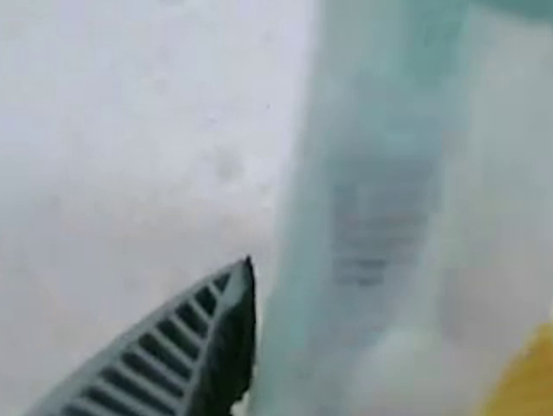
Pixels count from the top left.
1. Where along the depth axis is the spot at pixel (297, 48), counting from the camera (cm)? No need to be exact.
34 centimeters
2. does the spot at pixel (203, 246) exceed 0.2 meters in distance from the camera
yes
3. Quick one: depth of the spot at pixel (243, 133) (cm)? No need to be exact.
31 centimeters
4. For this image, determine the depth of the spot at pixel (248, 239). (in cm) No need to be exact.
28 centimeters
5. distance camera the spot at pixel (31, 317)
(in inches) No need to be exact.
10 inches
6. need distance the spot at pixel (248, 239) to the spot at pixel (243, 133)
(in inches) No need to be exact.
2 inches
